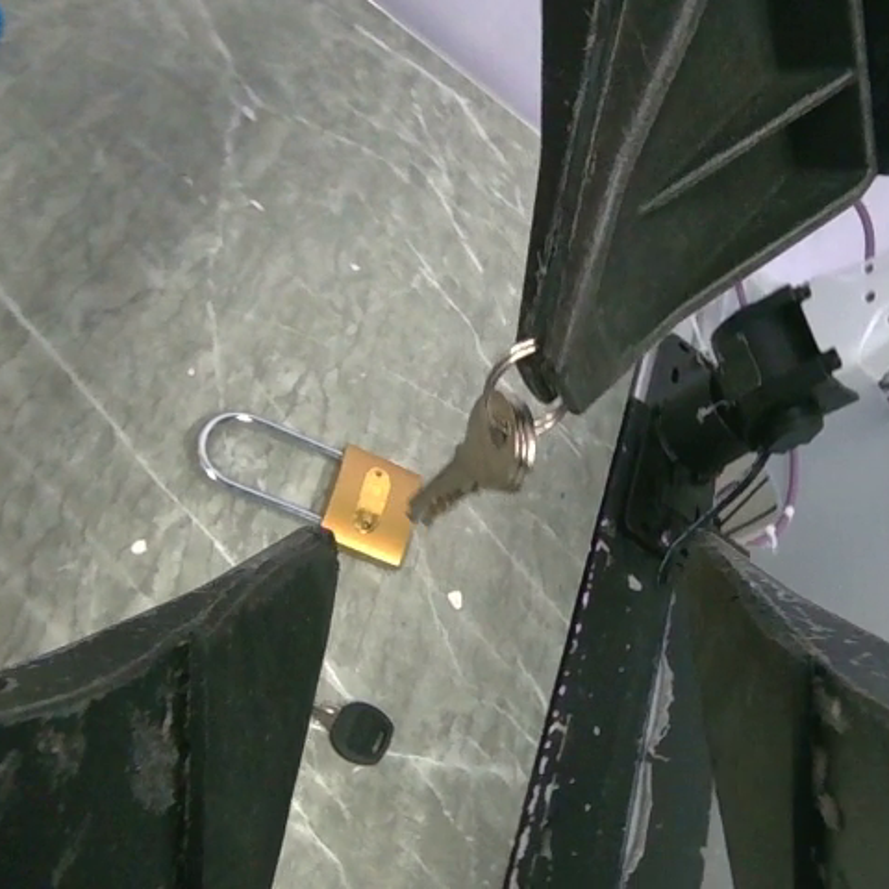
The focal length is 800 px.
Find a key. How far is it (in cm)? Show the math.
Position in the image: (360, 726)
Edges: (328, 734), (391, 734)
Size in the image = 391 - 328 = 63 px
True size ≈ 3.0 cm
Distance = focal length · true size / size in the image = 800 · 3.0 / 63 = 38.1 cm
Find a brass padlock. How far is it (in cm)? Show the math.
Position in the image: (365, 517)
Edges: (201, 433), (412, 523)
Size in the image = √((412 - 201)² + (523 - 433)²) = 229 px
True size ≈ 11.5 cm
Distance = focal length · true size / size in the image = 800 · 11.5 / 229 = 40.2 cm
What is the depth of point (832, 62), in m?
0.143
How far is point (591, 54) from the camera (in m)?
0.133
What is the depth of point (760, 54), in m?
0.142
